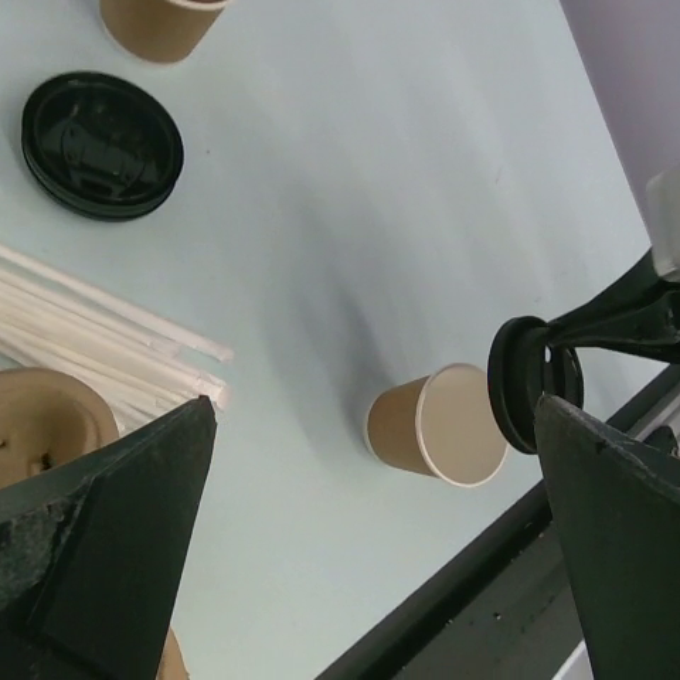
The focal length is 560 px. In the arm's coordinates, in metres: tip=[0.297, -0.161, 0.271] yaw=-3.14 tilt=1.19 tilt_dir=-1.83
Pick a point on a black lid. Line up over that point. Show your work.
Black lid: at (101, 145)
Where the gripper would land: (162, 448)
Offset right in the image ≈ -0.059 m
Offset up in the image ≈ 0.186 m
Image right, in the arm's axes = (cos(yaw), sin(yaw)) = (cos(-3.14), sin(-3.14)) = (-1.000, -0.002)
Image up, in the arm's axes = (-sin(yaw), cos(yaw)) = (0.002, -1.000)
Move = offset right × image right + offset up × image up = -0.059 × (-1.000, -0.002) + 0.186 × (0.002, -1.000) = (0.059, -0.186) m
Target = tip + move = (0.297, -0.161) + (0.059, -0.186) = (0.356, -0.347) m
Length of the move = √(0.059² + (-0.186)²) = 0.195 m
Lined up before moving (within 0.02 m)? 0.195 ≥ 0.02, so no
